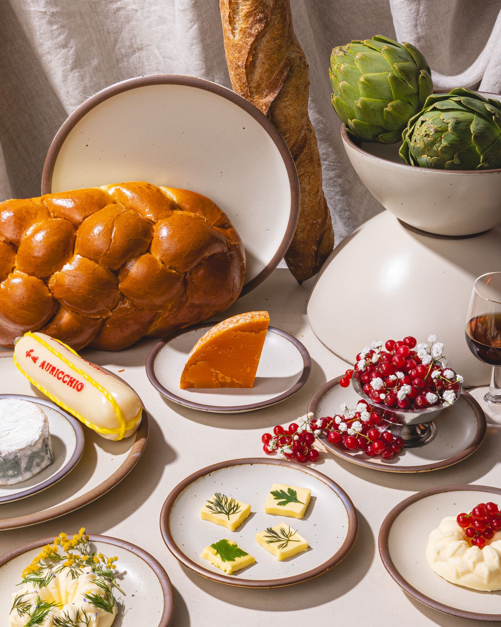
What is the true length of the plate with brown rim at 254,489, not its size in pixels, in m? About 0.170 m
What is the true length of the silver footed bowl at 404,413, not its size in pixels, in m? About 0.090 m
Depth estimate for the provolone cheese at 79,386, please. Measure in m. About 0.940 m
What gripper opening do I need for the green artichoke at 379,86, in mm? About 104 mm
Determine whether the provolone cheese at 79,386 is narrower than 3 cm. No
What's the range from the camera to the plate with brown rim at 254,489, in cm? About 87.0 cm
